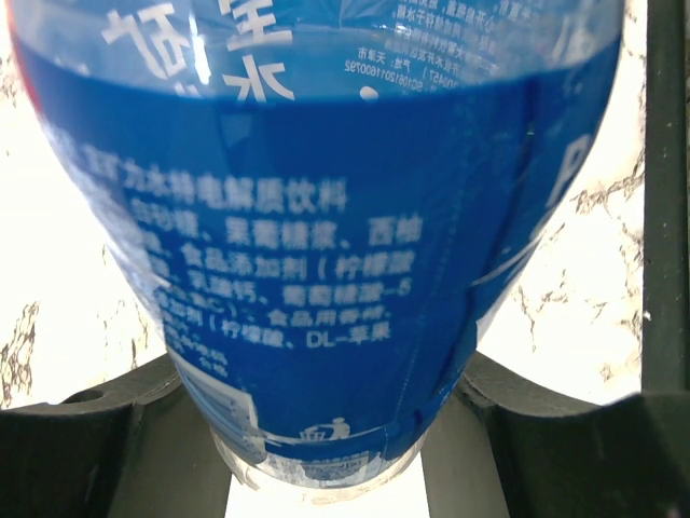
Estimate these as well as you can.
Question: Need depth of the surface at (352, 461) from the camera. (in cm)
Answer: Around 8.1 centimeters.

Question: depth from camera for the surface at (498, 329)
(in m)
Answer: Around 0.251 meters.

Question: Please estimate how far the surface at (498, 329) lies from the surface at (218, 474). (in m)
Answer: Around 0.190 meters.

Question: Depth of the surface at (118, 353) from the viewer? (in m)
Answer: Around 0.263 meters.

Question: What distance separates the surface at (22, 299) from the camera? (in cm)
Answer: Around 27.7 centimeters.

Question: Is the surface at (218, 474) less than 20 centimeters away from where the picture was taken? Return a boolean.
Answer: True

